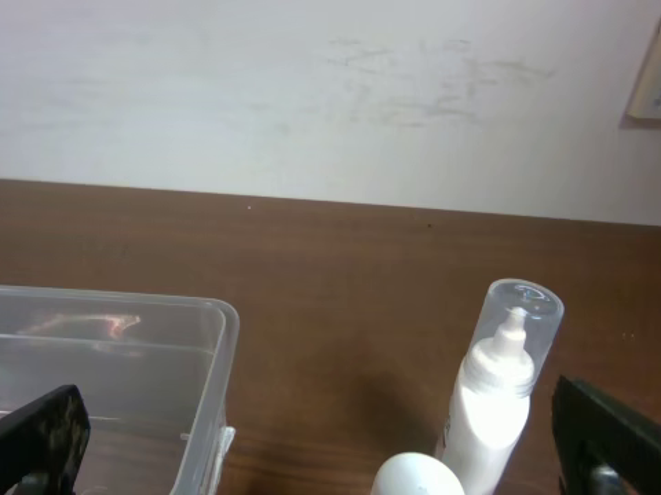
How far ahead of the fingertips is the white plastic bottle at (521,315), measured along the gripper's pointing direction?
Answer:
3.2 inches
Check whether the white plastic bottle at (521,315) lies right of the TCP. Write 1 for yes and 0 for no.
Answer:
1
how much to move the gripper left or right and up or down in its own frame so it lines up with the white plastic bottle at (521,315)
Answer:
3.5 inches to the right, 1.2 inches down
